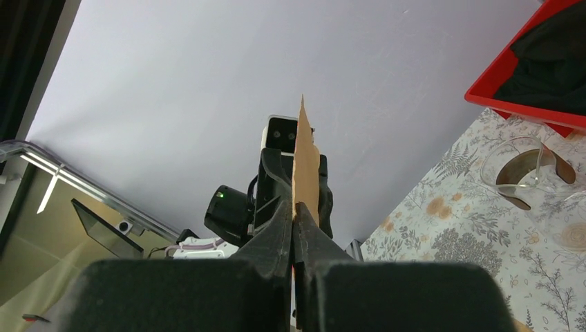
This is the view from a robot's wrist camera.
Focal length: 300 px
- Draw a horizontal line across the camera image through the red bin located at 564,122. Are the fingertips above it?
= No.
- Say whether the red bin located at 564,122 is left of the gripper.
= No.
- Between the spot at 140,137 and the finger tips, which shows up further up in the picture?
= The spot at 140,137.
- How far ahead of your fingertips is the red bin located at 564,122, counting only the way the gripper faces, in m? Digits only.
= 0.209
